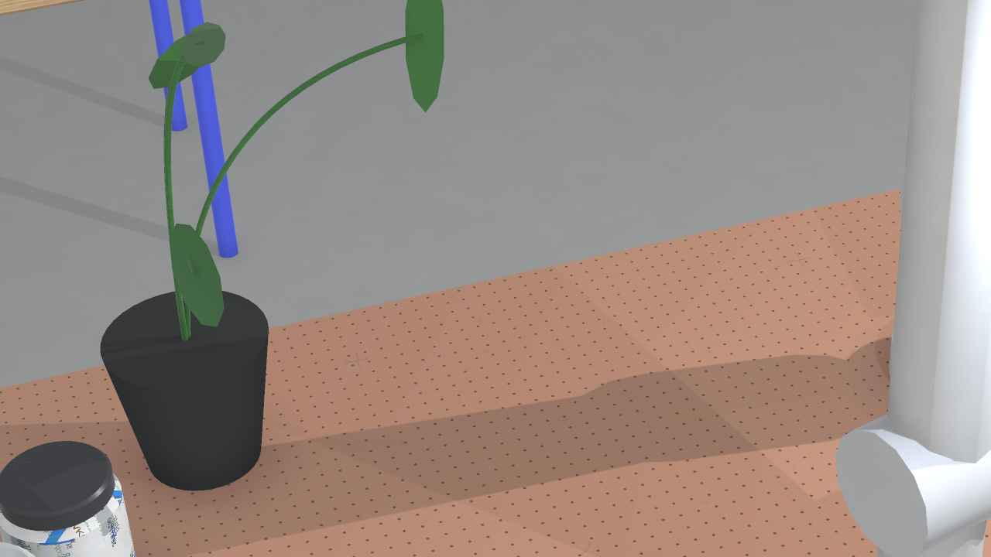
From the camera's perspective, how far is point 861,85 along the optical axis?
121.56 inches

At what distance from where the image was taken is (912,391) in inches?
41.08

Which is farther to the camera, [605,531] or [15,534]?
[605,531]

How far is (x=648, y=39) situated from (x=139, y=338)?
2047 millimetres

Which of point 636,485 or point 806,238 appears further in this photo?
point 806,238

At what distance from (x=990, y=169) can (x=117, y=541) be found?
1.885 feet

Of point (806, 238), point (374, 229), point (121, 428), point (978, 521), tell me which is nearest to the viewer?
point (978, 521)

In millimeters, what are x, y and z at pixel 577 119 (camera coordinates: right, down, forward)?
(126, -246, 3044)

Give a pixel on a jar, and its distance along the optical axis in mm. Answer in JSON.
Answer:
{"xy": [64, 503], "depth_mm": 1173}

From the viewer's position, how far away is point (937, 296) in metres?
1.00

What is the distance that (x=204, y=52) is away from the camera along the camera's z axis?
1.17 m

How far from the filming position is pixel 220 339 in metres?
1.30

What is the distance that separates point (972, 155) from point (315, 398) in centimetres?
59.7

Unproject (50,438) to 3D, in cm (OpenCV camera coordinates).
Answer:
(-31.2, 11.2, 138.3)

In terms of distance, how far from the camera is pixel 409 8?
1266 millimetres

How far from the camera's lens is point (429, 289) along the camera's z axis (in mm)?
2687

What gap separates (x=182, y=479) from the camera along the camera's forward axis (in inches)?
52.04

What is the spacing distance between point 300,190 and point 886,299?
1563 millimetres
